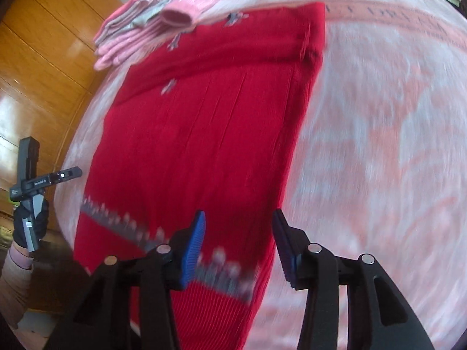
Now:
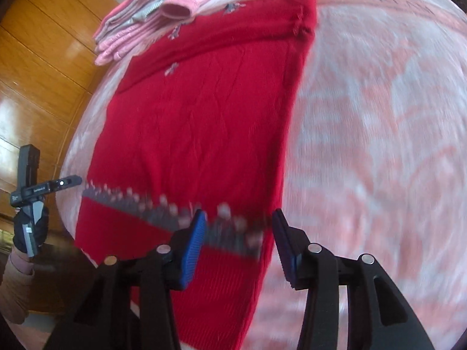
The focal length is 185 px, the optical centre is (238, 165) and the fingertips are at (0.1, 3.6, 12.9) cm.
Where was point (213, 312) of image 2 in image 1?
[208, 339]
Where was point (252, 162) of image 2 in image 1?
[248, 209]
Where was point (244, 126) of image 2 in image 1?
[241, 168]
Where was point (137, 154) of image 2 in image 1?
[133, 179]
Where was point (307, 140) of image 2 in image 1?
[306, 189]
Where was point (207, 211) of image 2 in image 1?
[204, 252]
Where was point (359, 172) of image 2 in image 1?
[355, 226]
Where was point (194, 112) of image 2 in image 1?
[191, 142]
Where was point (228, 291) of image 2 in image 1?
[222, 325]
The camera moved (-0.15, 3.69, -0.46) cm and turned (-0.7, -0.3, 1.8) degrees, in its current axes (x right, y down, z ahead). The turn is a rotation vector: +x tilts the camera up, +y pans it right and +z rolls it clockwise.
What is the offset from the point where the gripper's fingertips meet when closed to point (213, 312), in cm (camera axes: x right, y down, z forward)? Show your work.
Same point in image 1: (208, 339)
Lens distortion: too large to triangulate
Depth by eye ≈ 12.0 cm
Right of the camera ≈ -2.1 cm
Down from the camera ≈ 12.4 cm
From the fingertips = (right, down, depth) − fingertips = (-2.1, 12.4, 12.0) − (0.1, 3.6, 12.9) = (-2.2, 8.8, -0.9) cm
Would closing now pinch that exact spot? no
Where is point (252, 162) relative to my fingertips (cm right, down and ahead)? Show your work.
Same point in image 1: (248, 209)
Lens distortion: small
Corrected for the turn = (248, 209) rotated by (0.7, 0.3, -1.8) degrees = (250, 206)
Parallax in y = 206 − 162 = 44 px
Pixels from centre = 206 − 165 = 41 px
Depth = (focal length × move down − pixels from centre × move ahead) ÷ parallax = (185 × 3.69 − 41 × (-0.46)) ÷ 44 = (682.65 − (-18.86)) ÷ 44 = 701.51 ÷ 44 = 15.9 cm
Right of the camera = (x − centre x) × depth ÷ focal length = (252 − 238) × 15.9 ÷ 185 = 1.2 cm
Down from the camera = (y − centre y) × depth ÷ focal length = (162 − 165) × 15.9 ÷ 185 = -0.3 cm
From the fingertips = (right, down, depth) − fingertips = (1.2, -0.3, 15.9) − (0.1, 3.6, 12.9) = (1.1, -3.9, 3.0) cm
Would closing now pinch that exact spot? no
